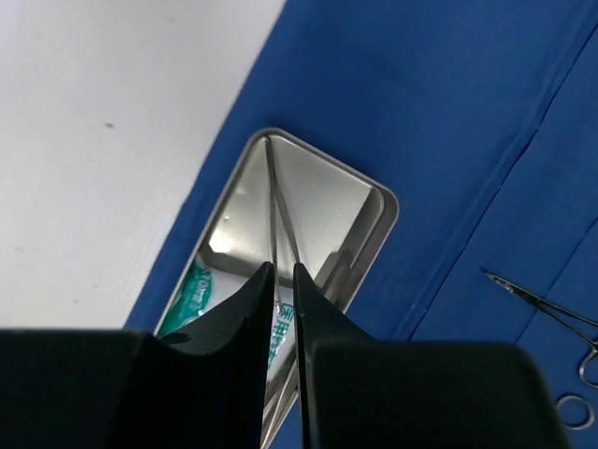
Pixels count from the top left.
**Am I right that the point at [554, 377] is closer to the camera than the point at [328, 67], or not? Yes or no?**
No.

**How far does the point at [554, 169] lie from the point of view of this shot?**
22.6 centimetres.

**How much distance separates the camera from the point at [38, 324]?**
22.6 centimetres.

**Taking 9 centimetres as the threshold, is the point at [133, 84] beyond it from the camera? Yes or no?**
Yes.

